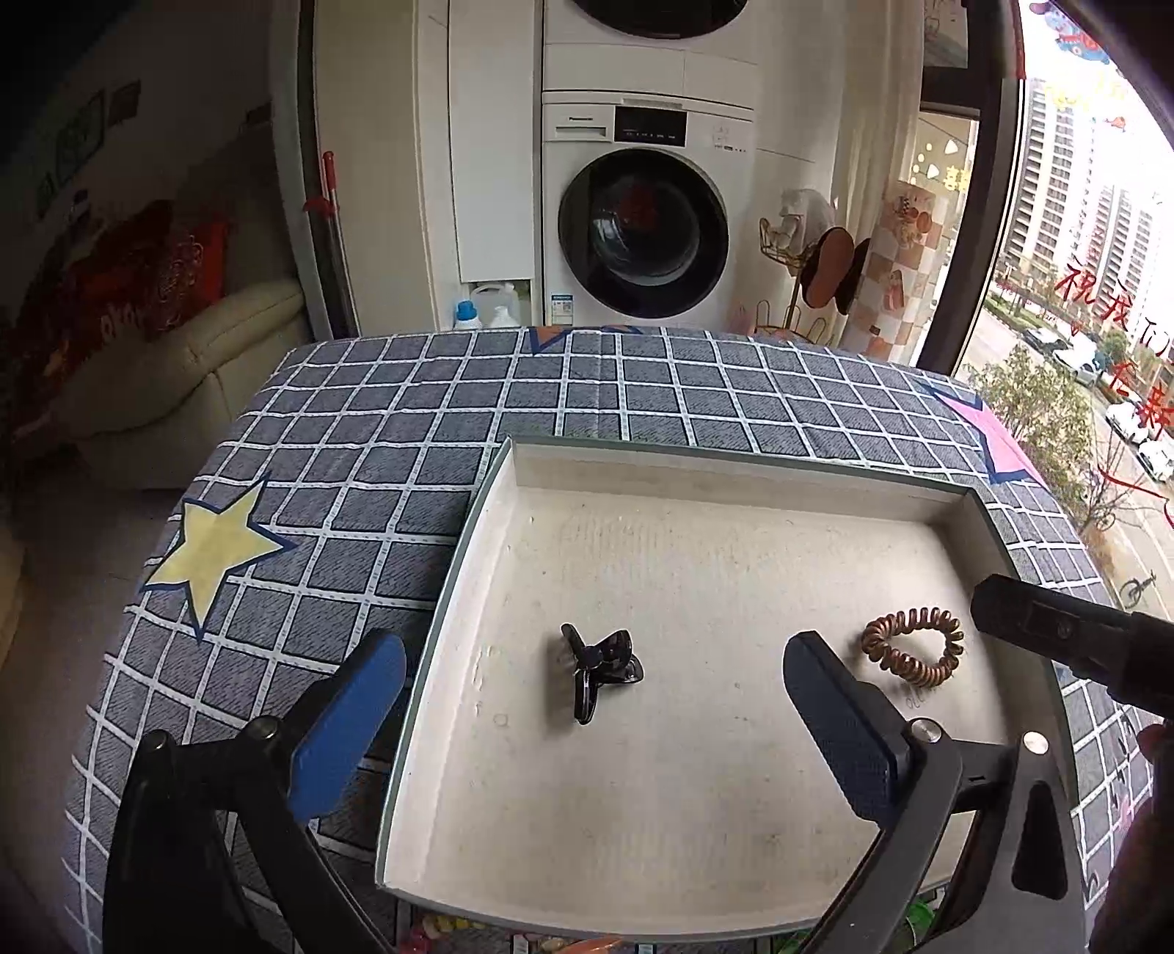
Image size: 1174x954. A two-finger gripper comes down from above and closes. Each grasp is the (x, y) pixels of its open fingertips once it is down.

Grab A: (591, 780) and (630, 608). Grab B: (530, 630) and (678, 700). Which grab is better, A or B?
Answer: A

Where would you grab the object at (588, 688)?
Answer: [[544, 680], [665, 661]]

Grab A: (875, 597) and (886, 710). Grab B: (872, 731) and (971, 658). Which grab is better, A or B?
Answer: A

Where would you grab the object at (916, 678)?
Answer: [[900, 602], [915, 708]]

